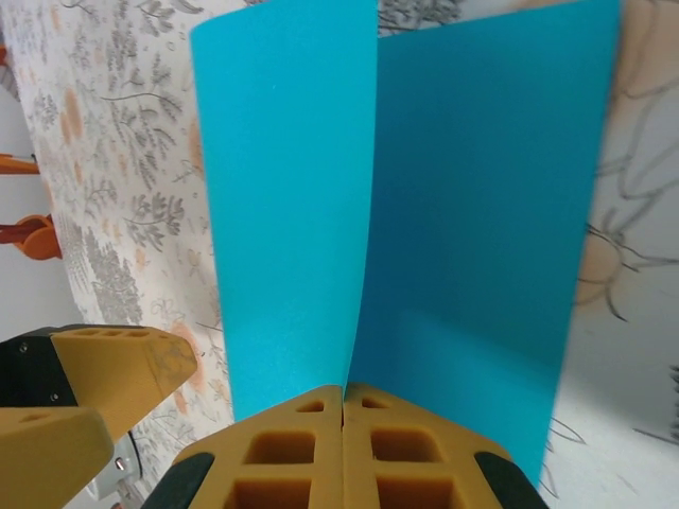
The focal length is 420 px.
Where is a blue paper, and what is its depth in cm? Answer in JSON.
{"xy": [491, 105], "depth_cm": 8.7}
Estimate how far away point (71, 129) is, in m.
0.350
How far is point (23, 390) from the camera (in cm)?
18.5
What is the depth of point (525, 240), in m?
0.088
